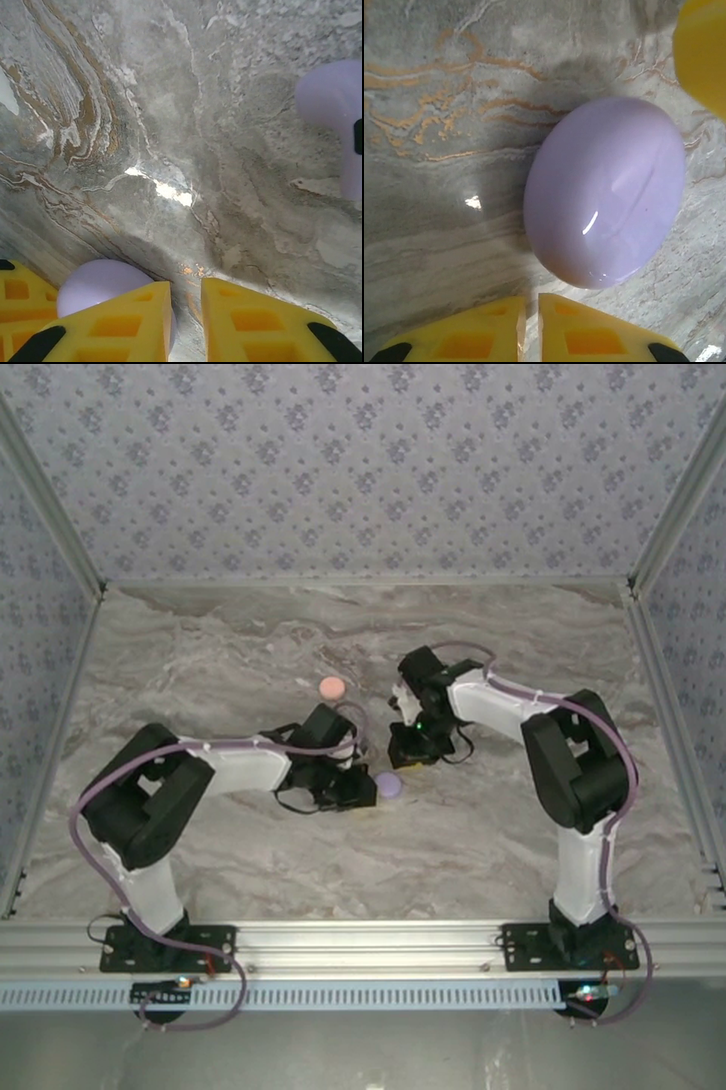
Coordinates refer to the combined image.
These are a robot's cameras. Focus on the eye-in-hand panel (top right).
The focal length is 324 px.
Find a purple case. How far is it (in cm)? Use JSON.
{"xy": [604, 192], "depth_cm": 6.8}
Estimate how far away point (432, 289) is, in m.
0.072
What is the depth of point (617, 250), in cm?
7.6
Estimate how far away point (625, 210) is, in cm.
7.3
